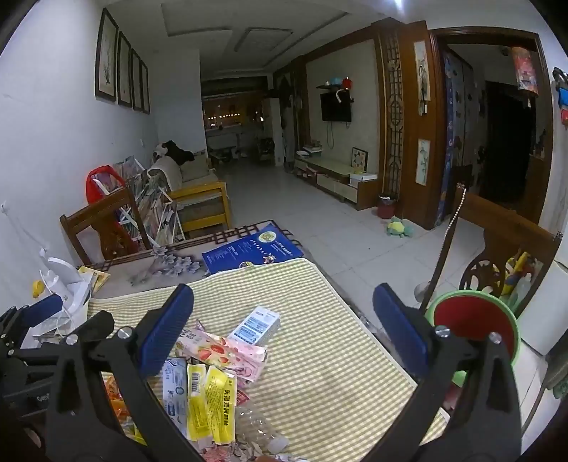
Q: What distance is the spot at column 336, row 161 from the camera at?
A: 3.275m or so.
Q: The spot at column 314, row 353 is how far from the spot at column 170, row 259?
A: My estimate is 0.523m.
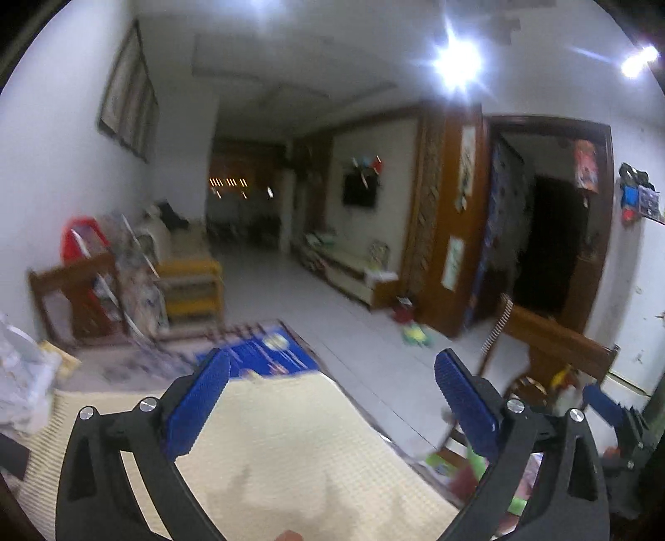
Q: What distance is the spot at column 363, row 299 from the camera at?
A: 2.818m or so.
Q: The spot at column 210, row 315 is how far from the spot at column 363, row 299?
A: My estimate is 1.619m.
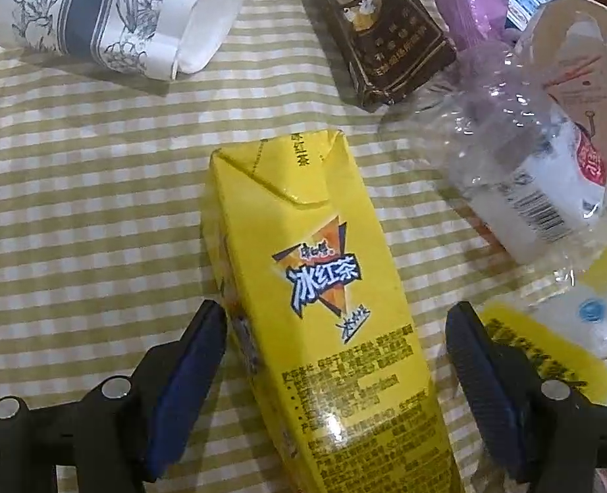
Q: What distance is the spot at column 288, row 75 from the camera at?
A: 0.166m or so.
Q: The spot at column 316, row 341 is how far from the spot at column 422, row 166?
A: My estimate is 0.119m.
